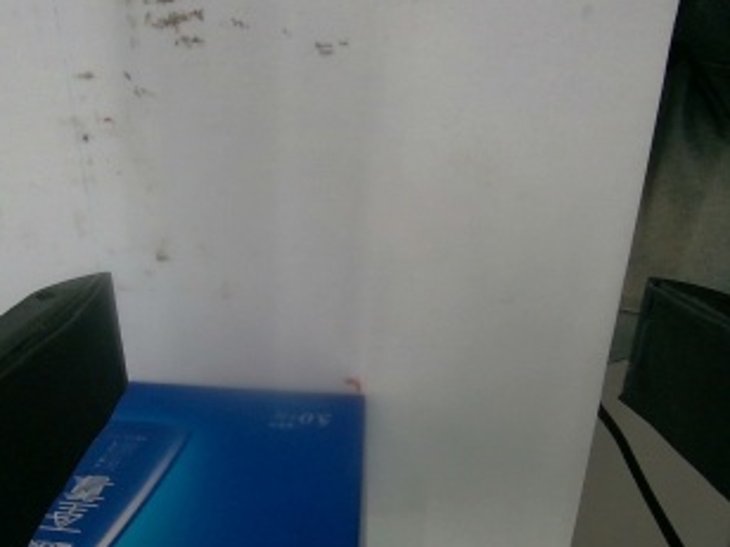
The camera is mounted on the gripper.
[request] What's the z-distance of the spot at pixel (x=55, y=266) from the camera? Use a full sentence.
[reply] The depth at the spot at pixel (x=55, y=266) is 29.2 cm.
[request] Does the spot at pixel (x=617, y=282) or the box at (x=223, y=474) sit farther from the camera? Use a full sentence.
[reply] Of the spot at pixel (x=617, y=282) and the box at (x=223, y=474), the one farther from the camera is the spot at pixel (x=617, y=282).
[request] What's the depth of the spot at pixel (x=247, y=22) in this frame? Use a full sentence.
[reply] The distance from the camera to the spot at pixel (x=247, y=22) is 24.9 cm.
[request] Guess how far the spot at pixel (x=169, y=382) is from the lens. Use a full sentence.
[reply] From the lens, the spot at pixel (x=169, y=382) is about 31.7 cm away.
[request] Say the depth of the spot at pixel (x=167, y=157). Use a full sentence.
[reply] The z-distance from the camera to the spot at pixel (x=167, y=157) is 27.0 cm.
